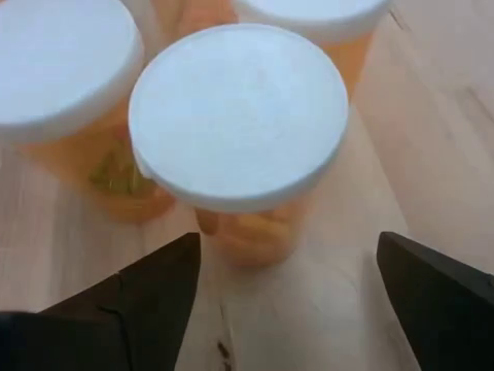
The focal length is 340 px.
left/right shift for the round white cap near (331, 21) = Right: 0.7 centimeters
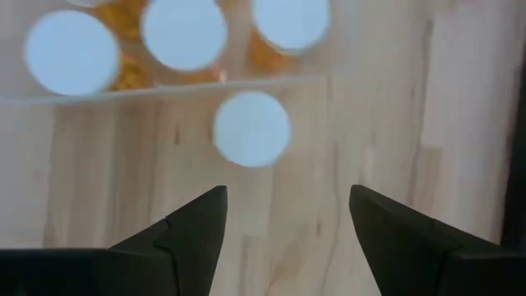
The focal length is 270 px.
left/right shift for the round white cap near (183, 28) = Left: 5.4 centimeters
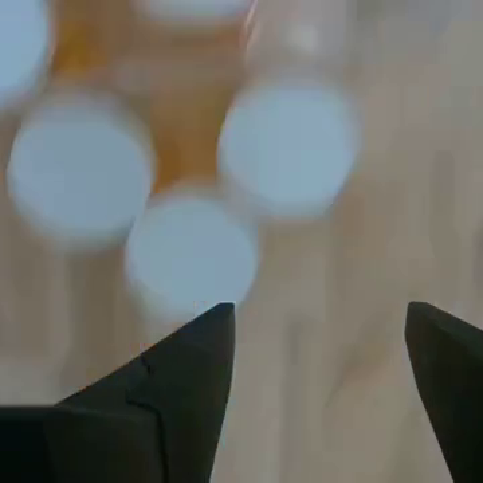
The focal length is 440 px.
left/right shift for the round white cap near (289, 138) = Left: 0.8 centimeters
